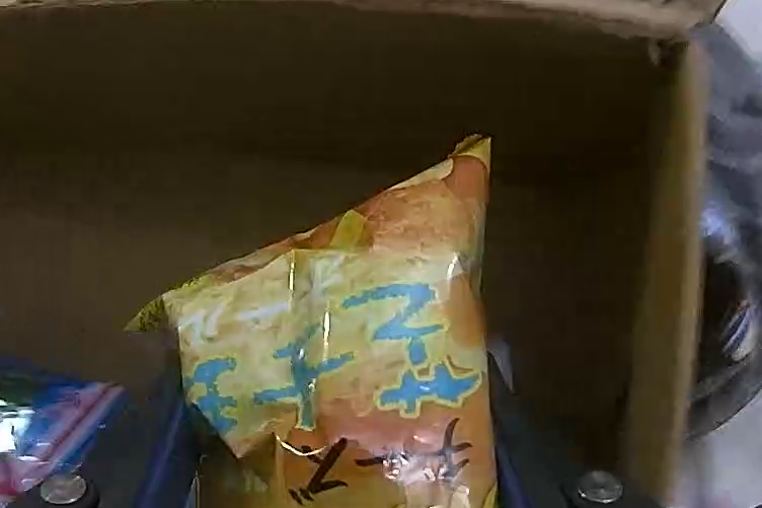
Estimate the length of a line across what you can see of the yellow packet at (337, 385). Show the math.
Physical span ≈ 4.7 cm
Endpoints: (186, 393), (486, 379)
Apparent span = √((486 - 186)² + (393 - 379)²) = 300 px
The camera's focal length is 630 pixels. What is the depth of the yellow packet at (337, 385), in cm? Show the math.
Depth = focal length · physical span / apparent span = 630 · 4.7 / 300 = 9.9 cm
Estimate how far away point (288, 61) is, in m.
0.15
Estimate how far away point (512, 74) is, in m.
0.13
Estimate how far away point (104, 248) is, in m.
0.23
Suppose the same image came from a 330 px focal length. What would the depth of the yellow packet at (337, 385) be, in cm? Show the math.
Depth = focal length · physical span / apparent span = 330 · 4.7 / 300 = 5.2 cm
